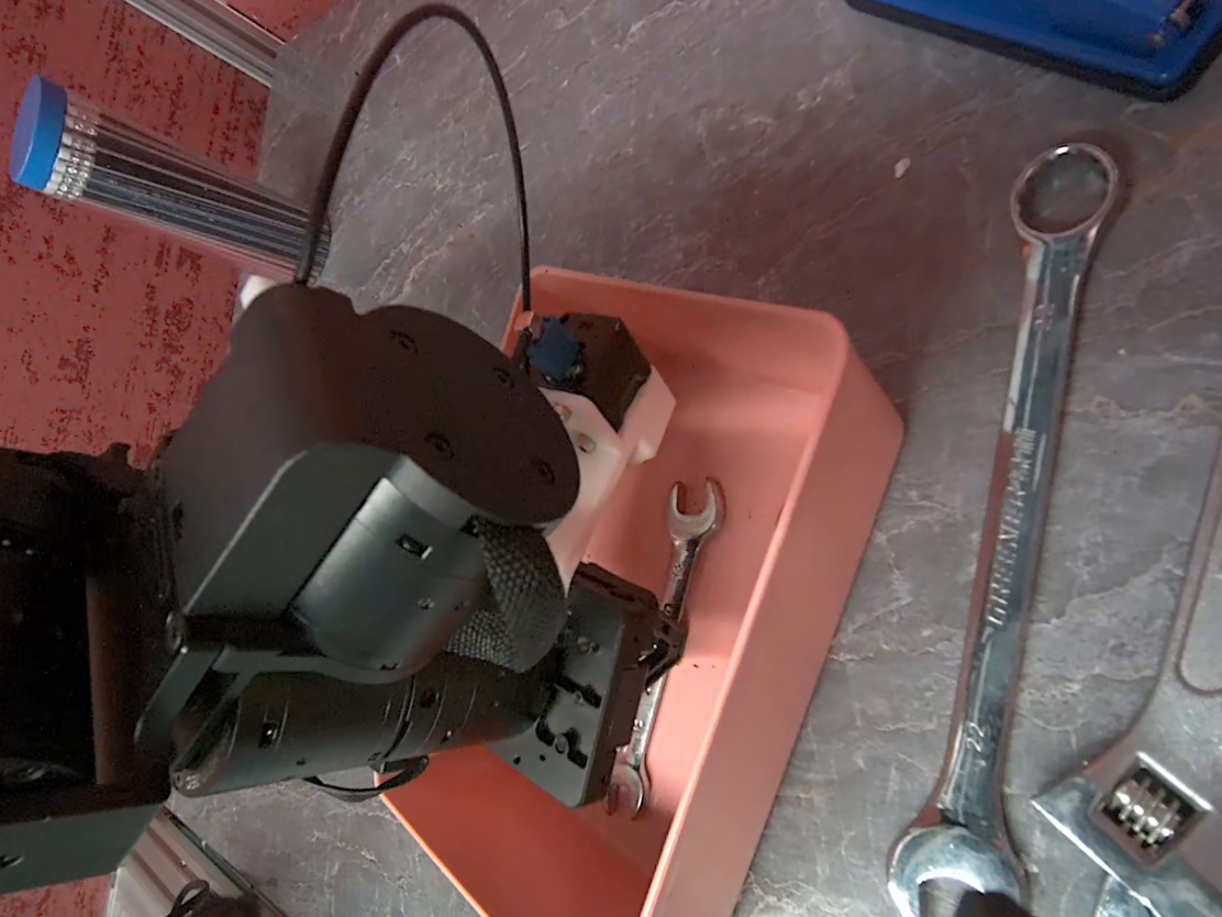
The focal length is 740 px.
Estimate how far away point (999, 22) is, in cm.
27.5
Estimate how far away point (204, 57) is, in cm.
75.6
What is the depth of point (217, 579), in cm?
14.1
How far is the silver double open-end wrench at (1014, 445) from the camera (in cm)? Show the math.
Physical size ≈ 24.3 cm
Edge pixels: (956, 882), (1054, 148)
Size in pixels = sqrt((1054 - 956)^2 + (882 - 148)^2) = 741 px
Depth = focal length * physical size / size in pixels = 740 * 24.3 / 741 = 24.3 cm
